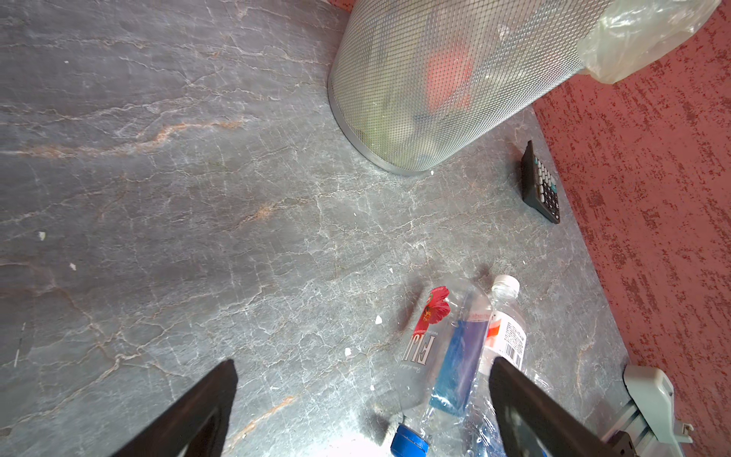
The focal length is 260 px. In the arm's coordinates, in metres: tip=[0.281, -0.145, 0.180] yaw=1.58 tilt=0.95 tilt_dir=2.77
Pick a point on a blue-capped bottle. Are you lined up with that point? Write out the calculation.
Blue-capped bottle: at (442, 348)
Where the gripper would land if it went straight down: (273, 356)
Error right in the picture: about 0.150 m
Error up in the picture: about 0.004 m
Picture right, in the arm's axes = (cos(yaw), sin(yaw)) = (cos(1.58), sin(1.58)) = (-0.009, 1.000)
Picture up, in the arm's axes = (-sin(yaw), cos(yaw)) = (-1.000, -0.009)
Move = error right * picture right + error up * picture up = 0.150 * (-0.009, 1.000) + 0.004 * (-1.000, -0.009) = (-0.005, 0.150) m
Goal = tip + move = (0.281, -0.145) + (-0.005, 0.150) = (0.276, 0.005) m
Length of the move = sqrt((-0.005)^2 + 0.150^2) = 0.150 m
Lined up (within 0.02 m)? 0.150 >= 0.02, so no
